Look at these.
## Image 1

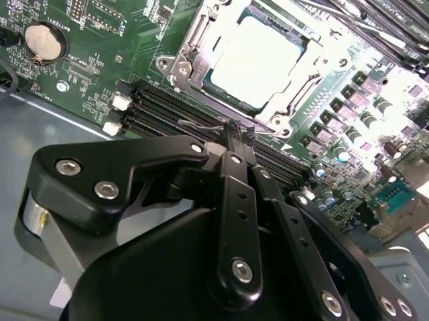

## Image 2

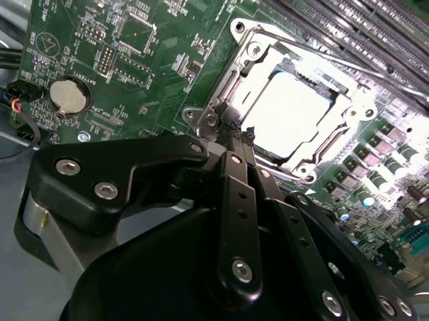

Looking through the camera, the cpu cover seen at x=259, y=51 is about fourteen centimetres away.
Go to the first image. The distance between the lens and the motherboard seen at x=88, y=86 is seventeen centimetres.
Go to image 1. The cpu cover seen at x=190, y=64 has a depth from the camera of sixteen centimetres.
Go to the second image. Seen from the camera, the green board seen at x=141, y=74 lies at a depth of fifteen centimetres.
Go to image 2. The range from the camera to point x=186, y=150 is eleven centimetres.
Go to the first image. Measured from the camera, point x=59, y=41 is fifteen centimetres away.
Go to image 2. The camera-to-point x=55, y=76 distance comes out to fifteen centimetres.
